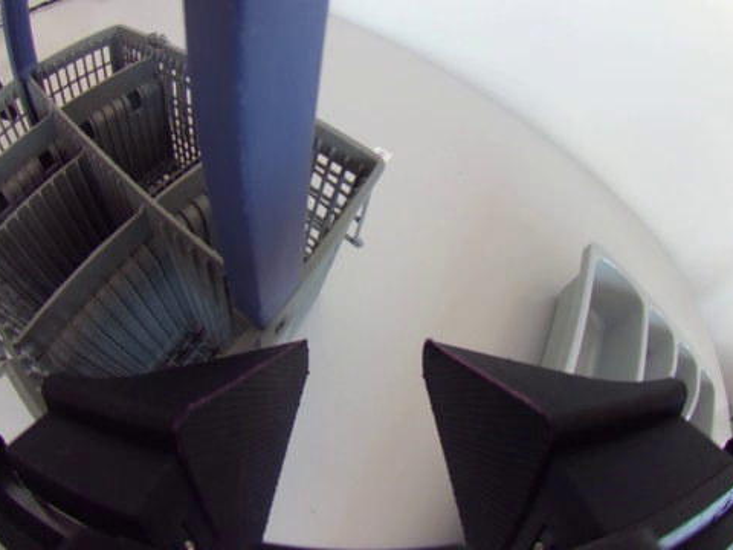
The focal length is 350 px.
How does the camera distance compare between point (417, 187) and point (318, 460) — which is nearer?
point (318, 460)

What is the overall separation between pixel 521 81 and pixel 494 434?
1.718 ft

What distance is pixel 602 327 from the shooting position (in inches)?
11.14

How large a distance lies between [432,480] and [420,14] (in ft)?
1.906

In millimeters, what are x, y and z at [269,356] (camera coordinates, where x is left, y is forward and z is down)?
(27, 94, 23)

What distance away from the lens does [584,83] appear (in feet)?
1.223

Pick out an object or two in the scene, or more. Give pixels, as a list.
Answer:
- handle post [261,153]

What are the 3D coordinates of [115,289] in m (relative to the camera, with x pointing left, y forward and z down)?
(0.094, 0.106, 0.007)

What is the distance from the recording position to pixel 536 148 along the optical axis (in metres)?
0.424

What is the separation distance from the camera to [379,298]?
0.242m

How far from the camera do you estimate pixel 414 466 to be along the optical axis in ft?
0.632

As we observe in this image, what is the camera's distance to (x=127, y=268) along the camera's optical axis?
0.108 metres

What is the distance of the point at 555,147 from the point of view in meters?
0.451

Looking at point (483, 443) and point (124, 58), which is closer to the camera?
point (483, 443)

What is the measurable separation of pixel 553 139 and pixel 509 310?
1.161 ft

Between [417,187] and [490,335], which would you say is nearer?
[490,335]

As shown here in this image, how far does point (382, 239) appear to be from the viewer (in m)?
0.268

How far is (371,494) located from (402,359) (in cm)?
9.1
